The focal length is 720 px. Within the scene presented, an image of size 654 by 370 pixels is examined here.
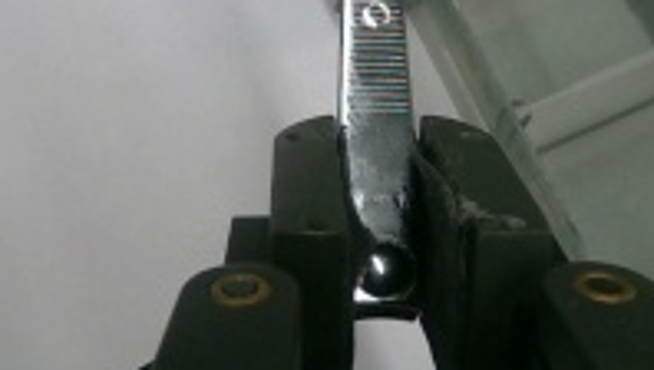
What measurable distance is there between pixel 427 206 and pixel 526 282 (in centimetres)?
1.9

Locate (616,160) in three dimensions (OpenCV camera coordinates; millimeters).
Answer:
(70, -6, 173)

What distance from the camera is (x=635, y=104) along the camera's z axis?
0.171 meters

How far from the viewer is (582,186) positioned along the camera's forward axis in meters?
0.172

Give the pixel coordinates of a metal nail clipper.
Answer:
(374,97)

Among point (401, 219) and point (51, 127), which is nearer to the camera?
point (401, 219)

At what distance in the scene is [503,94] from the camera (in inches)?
5.37

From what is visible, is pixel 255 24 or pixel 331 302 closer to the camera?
pixel 331 302

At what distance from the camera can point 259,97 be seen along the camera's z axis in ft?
0.605

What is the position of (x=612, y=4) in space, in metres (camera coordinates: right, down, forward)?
(0.073, -0.046, 0.183)

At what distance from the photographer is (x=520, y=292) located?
7.4 cm

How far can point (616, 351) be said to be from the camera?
0.201 feet

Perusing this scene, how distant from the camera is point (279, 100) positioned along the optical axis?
0.184 meters

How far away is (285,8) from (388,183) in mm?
105

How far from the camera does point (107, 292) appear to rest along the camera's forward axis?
17.5cm

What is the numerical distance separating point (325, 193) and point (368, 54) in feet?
0.128

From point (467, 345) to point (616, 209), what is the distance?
108 mm

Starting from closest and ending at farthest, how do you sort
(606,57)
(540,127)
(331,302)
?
1. (331,302)
2. (540,127)
3. (606,57)
